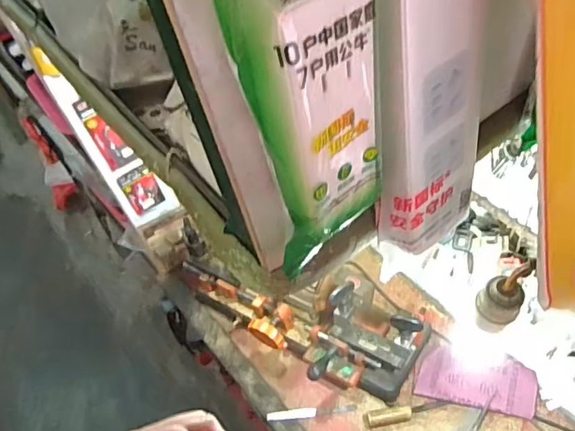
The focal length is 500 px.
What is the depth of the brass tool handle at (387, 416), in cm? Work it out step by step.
Edge pixels: (363, 421), (413, 411)
Actual size across the view: about 8.7 cm
Size in pixels = sqrt((413 - 363)^2 + (421 - 411)^2) = 51 px
Depth = focal length * actual size / size in pixels = 500 * 8.7 / 51 = 85.3 cm
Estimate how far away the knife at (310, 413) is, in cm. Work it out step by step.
Edge pixels: (265, 418), (355, 409)
Actual size across the view: about 15.7 cm
Size in pixels = sqrt((355 - 265)^2 + (418 - 409)^2) = 90 px
Depth = focal length * actual size / size in pixels = 500 * 15.7 / 90 = 87.2 cm
